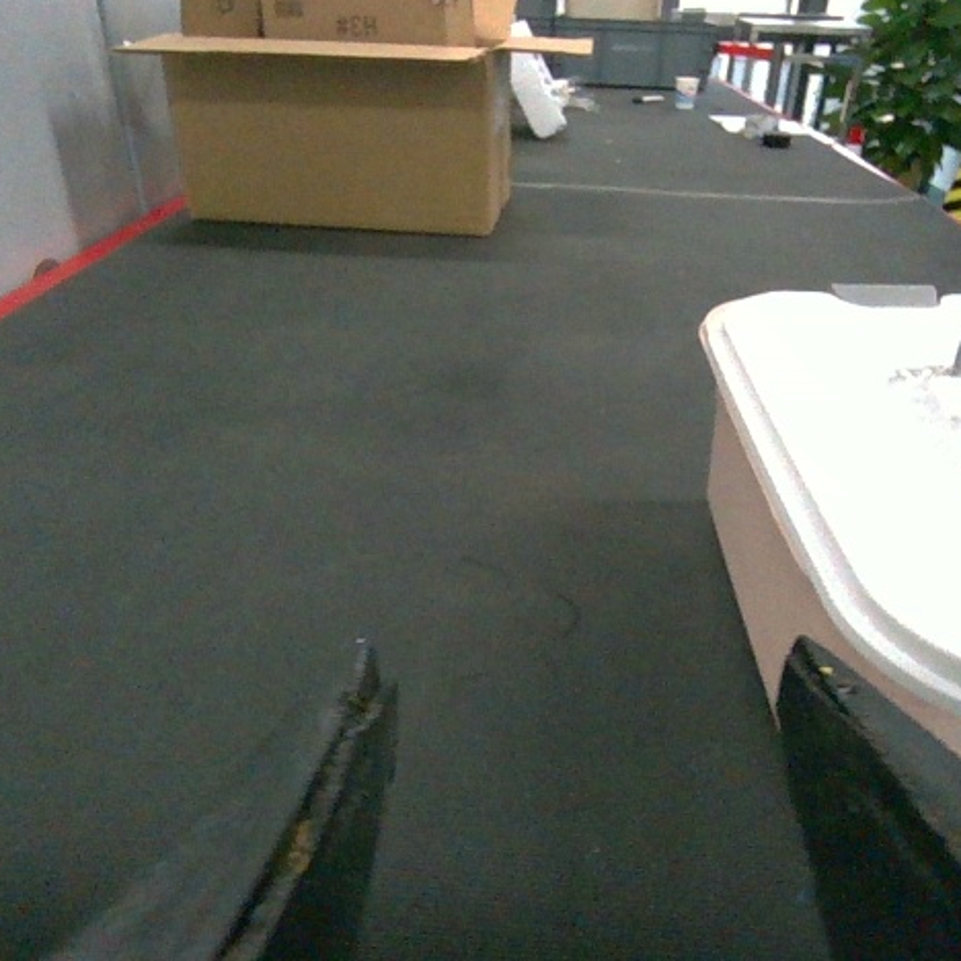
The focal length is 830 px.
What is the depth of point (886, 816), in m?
0.076
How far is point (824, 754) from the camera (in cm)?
8.9
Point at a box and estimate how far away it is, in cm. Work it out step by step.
Pixel: (382, 15)
Edges: (263, 13), (473, 15)
Size in pixels = √((473 - 263)² + (15 - 13)²) = 210 px
Physical size ≈ 28.2 cm
Distance = focal length · physical size / size in pixels = 830 · 28.2 / 210 = 111.5 cm
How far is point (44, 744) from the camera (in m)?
0.415
